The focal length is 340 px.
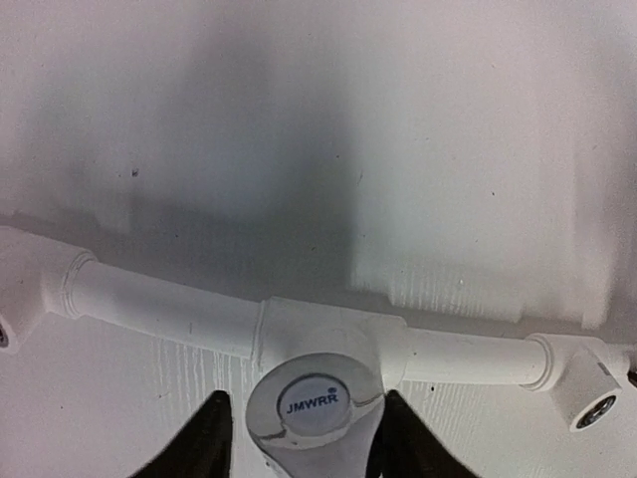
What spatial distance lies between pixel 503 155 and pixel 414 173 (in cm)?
5.6

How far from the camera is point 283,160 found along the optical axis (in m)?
0.15

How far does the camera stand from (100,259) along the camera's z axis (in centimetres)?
14.9

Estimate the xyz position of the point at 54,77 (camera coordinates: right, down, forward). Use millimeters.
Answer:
(-144, -87, 139)

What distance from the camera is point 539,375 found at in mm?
141

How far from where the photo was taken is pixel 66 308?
0.12m

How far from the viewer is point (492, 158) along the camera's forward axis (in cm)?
16.0

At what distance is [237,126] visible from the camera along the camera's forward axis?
15.0cm

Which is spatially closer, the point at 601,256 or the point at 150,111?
the point at 150,111

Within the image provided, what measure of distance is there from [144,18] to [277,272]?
15.2cm

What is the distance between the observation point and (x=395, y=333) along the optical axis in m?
0.14

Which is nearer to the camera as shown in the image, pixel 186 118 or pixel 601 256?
pixel 186 118

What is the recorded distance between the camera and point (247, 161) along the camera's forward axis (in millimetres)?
152

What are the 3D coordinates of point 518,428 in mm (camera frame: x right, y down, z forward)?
(144, 135, 177)

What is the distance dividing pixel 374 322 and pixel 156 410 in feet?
0.42

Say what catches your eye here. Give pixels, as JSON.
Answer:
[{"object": "chrome water faucet", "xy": [313, 409]}]

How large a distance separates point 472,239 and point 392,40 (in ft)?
0.36
